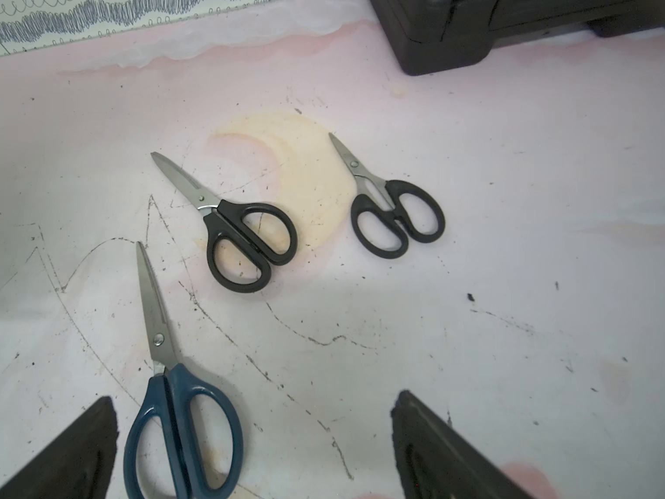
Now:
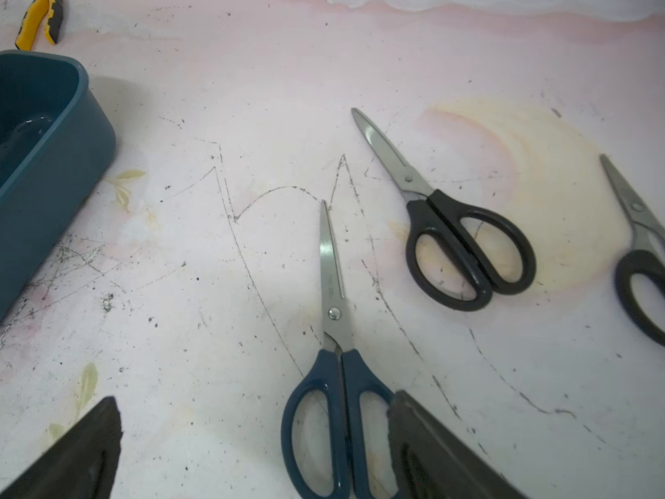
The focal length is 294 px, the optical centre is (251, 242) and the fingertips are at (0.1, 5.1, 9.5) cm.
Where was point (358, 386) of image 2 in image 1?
[186, 395]
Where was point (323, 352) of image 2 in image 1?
[152, 379]
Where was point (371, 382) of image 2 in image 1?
[197, 386]
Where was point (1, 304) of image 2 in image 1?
out of view
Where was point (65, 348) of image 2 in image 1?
out of view
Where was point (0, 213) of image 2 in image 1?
out of view
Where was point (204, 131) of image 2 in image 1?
[21, 216]
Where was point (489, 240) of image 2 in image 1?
[269, 226]
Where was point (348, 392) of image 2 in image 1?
[176, 404]
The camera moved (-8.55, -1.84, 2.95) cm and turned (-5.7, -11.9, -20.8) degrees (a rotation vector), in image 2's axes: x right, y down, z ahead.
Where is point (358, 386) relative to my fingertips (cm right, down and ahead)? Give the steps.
In image 1: (186, 395)
Lens distortion: small
Without the rotation = (186, 395) rotated by (5.7, 11.9, 20.8) degrees = (207, 335)
Parallax in x = 207 − 358 = -151 px
Pixels from centre = 207 − 251 = -44 px
Depth = (focal length × move right − pixels from centre × move ahead) / parallax = (294 × (-8.55) − (-44) × 2.95) / (-151) = (-2513.7 − (-129.8)) / (-151) = -2383.9 / (-151) = 15.8 cm
Right of the camera ≈ 5.8 cm
Down from the camera ≈ 7.2 cm
From the fingertips = (right, down, depth) − fingertips = (5.8, 7.2, 15.8) − (0.1, 5.1, 9.5) = (5.7, 2.1, 6.3) cm
If I closed now, would that point be between the fingertips? no
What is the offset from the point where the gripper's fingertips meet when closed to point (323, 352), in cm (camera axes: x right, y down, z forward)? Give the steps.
In image 1: (152, 379)
Lens distortion: small
Without the rotation = (152, 379) rotated by (5.7, 11.9, 20.8) degrees = (185, 310)
Parallax in x = 185 − 323 = -138 px
Pixels from centre = 185 − 251 = -66 px
Depth = (focal length × move right − pixels from centre × move ahead) / parallax = (294 × (-8.55) − (-66) × 2.95) / (-138) = (-2513.7 − (-194.7)) / (-138) = -2319 / (-138) = 16.8 cm
Right of the camera ≈ 4.2 cm
Down from the camera ≈ 5.9 cm
From the fingertips = (right, down, depth) − fingertips = (4.2, 5.9, 16.8) − (0.1, 5.1, 9.5) = (4.1, 0.8, 7.3) cm
If I closed now, would that point be between the fingertips? no
